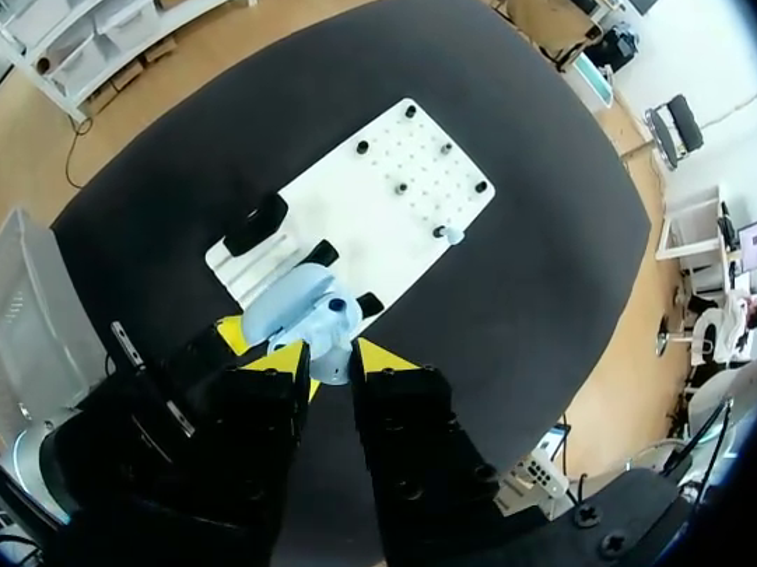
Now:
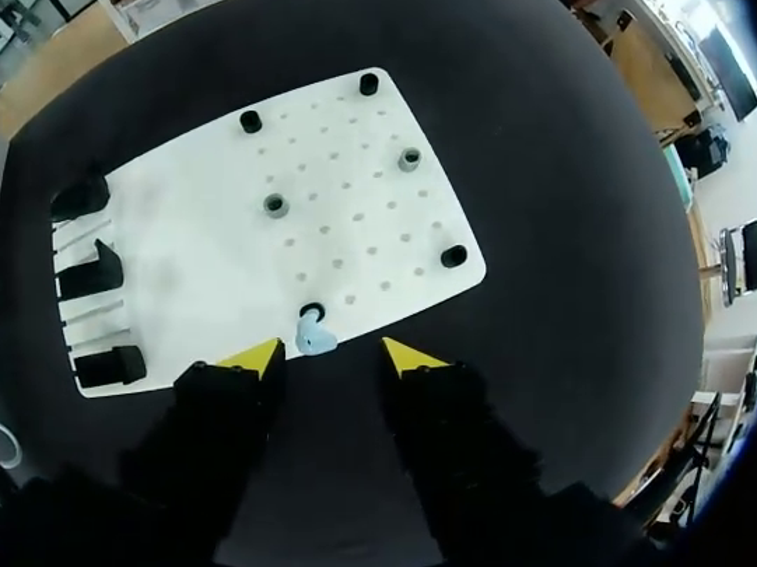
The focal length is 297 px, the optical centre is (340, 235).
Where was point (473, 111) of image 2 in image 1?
[459, 110]
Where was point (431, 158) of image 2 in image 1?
[453, 144]
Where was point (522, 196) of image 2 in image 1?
[496, 149]
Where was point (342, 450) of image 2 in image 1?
[472, 300]
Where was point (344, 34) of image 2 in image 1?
[372, 76]
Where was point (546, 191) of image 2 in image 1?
[506, 142]
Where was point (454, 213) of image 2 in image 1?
[472, 167]
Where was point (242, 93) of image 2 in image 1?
[335, 128]
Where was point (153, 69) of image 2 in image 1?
[236, 120]
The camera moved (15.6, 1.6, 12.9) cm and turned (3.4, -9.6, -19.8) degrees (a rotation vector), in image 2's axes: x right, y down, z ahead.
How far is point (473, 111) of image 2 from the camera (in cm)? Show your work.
Same point in image 1: (459, 110)
Lens distortion: too large to triangulate
Estimated depth: about 18.6 cm
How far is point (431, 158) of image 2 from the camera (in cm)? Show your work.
Same point in image 1: (453, 144)
Lens distortion: too large to triangulate
Estimated depth: about 17.0 cm
